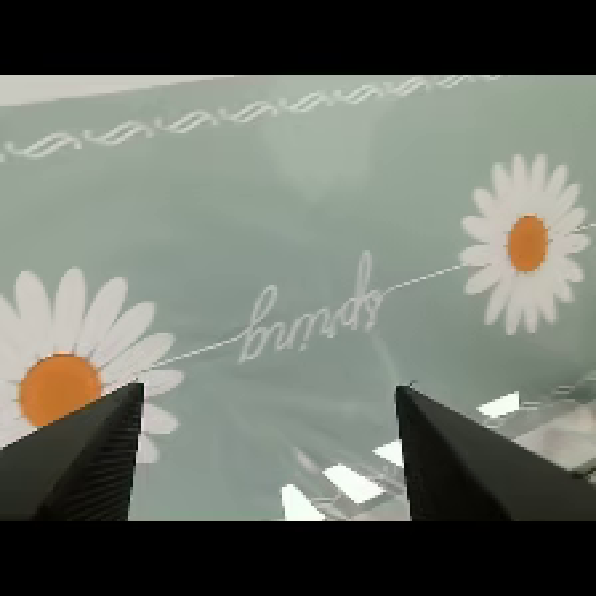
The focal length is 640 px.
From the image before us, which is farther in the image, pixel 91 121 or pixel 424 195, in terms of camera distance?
pixel 424 195

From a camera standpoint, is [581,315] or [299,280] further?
[581,315]

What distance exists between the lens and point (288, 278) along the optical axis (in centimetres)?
35.9

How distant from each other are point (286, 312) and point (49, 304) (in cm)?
12.7

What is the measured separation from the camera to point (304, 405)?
37.3 cm

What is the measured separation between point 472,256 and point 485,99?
99mm

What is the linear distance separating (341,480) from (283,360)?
8.7 centimetres

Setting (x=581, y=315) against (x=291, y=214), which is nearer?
(x=291, y=214)

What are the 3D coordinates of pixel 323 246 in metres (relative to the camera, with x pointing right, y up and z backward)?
(0.026, 0.036, -0.366)

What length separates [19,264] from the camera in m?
0.296

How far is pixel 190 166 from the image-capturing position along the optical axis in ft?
1.069

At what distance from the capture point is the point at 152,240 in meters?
0.322

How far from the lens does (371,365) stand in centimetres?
39.0

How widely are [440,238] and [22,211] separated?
0.804 ft

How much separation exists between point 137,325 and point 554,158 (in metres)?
0.306

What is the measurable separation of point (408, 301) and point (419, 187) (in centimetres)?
7.0

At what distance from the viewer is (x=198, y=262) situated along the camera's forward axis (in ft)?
1.097

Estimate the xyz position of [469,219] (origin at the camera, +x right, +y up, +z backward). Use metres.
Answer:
(0.124, 0.058, -0.411)

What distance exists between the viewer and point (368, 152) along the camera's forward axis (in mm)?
372

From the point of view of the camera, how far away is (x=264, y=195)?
346mm

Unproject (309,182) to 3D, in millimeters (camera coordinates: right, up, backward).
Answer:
(18, 71, -357)
